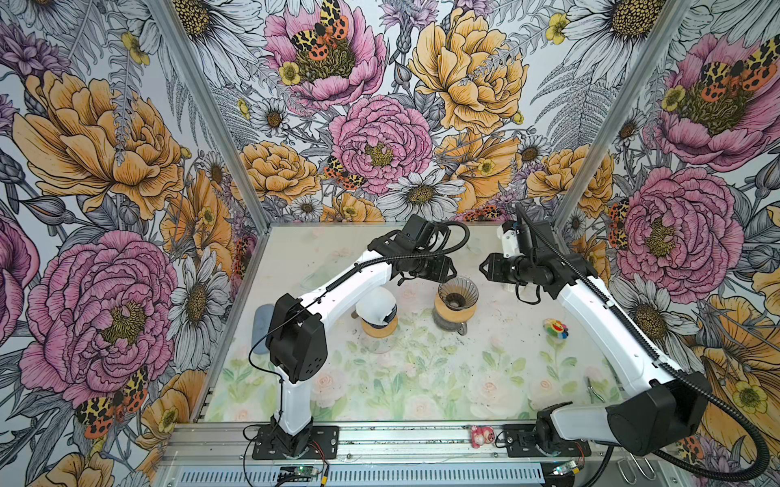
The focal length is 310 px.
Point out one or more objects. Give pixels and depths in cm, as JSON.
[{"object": "white paper coffee filter", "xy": [380, 301], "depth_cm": 80.7}, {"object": "grey ribbed glass pitcher", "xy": [444, 324], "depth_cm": 92.6}, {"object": "grey glass dripper cone", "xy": [460, 293], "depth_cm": 89.5}]
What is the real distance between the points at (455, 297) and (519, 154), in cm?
54.2
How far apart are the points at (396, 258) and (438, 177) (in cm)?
60.4
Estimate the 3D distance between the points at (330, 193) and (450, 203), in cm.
46.6
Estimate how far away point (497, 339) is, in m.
0.931
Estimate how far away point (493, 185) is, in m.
1.141
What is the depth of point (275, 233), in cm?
122.6
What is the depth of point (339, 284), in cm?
53.7
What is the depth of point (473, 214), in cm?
125.7
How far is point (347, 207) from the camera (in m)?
1.219
